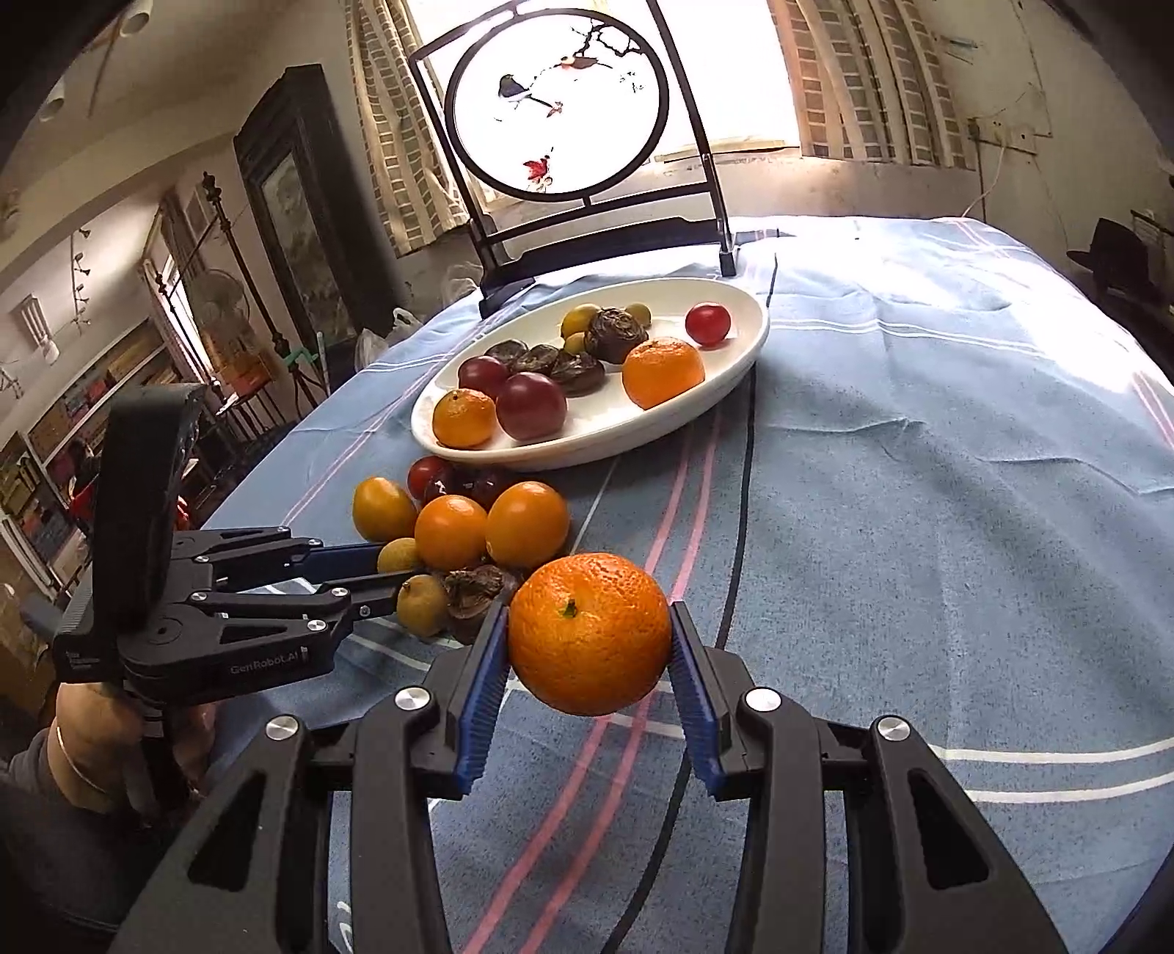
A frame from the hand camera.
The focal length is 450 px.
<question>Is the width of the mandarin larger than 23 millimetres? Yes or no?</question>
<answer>Yes</answer>
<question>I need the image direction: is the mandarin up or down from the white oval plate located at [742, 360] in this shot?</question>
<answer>Down</answer>
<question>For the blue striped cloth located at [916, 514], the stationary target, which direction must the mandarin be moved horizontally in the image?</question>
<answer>Right</answer>
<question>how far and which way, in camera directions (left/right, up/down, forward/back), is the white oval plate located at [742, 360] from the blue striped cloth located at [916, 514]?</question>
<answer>Left by 58 millimetres, up by 77 millimetres, forward by 62 millimetres</answer>
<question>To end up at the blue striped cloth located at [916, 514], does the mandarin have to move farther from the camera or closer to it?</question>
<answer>Farther</answer>
